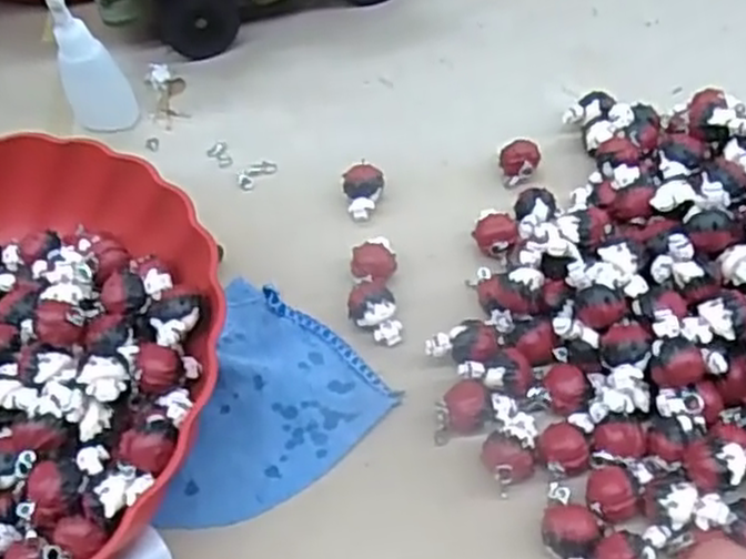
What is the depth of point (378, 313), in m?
0.350
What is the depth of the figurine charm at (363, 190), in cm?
41.1
